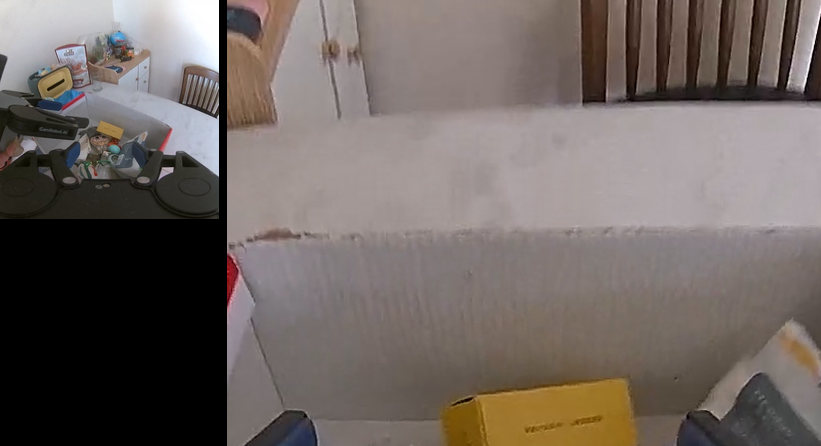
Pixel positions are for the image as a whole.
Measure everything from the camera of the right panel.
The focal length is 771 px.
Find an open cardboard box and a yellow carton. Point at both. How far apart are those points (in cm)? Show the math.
Open cardboard box: pixel (578, 318), depth ≈ 30.8 cm
Yellow carton: pixel (538, 428), depth ≈ 28.4 cm
Offset across the image ≈ 4.3 cm
Depth offset = 30.8 − 28.4 = 2.4 cm
Straight-line distance = √(offset across the image² + depth offset²) = √(4.3² + 2.4²) = 4.9 cm
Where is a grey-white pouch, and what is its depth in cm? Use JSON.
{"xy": [794, 410], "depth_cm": 27.0}
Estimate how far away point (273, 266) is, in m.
0.292
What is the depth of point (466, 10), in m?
1.169
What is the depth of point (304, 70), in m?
0.701
